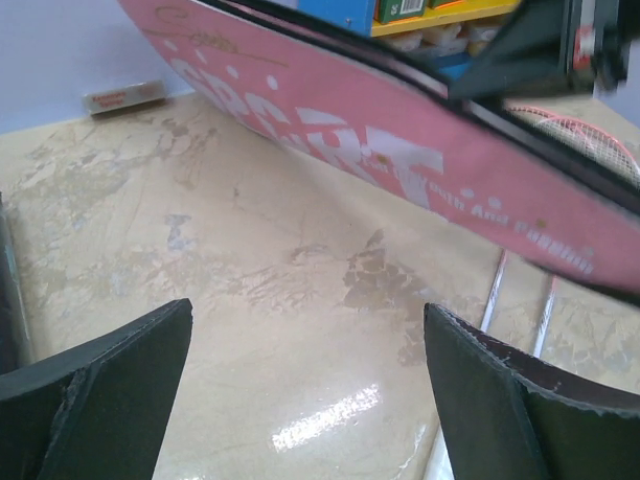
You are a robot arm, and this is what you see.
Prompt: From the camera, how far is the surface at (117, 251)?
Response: Along the camera's viewing axis, the surface at (117, 251) is 0.464 m out.

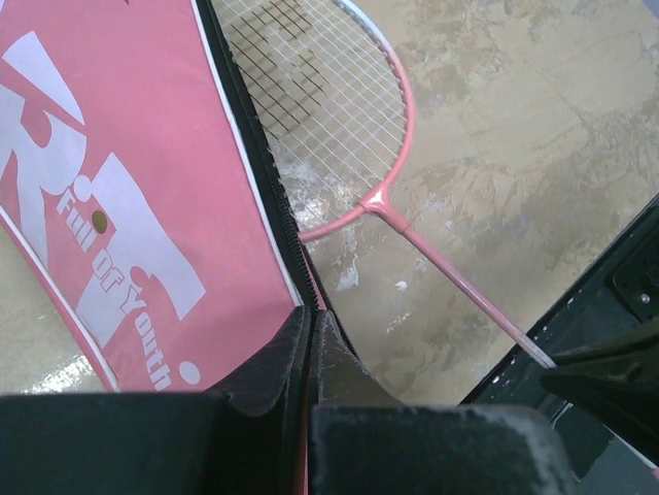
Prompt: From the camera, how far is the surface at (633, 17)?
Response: Along the camera's viewing axis, the surface at (633, 17) is 0.507 m out.

